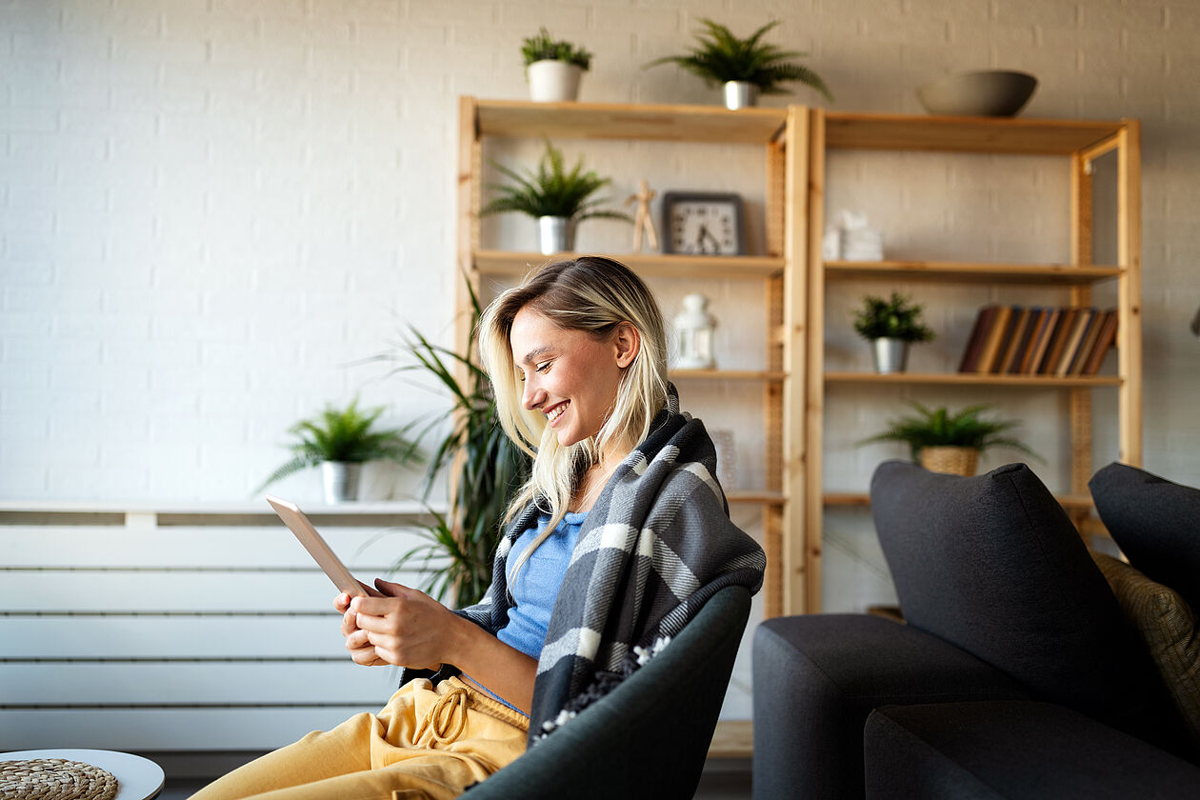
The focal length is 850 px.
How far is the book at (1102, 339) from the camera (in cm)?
277.9
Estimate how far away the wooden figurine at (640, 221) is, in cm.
285.9
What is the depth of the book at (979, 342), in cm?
284.0
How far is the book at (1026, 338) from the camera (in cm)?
279.3
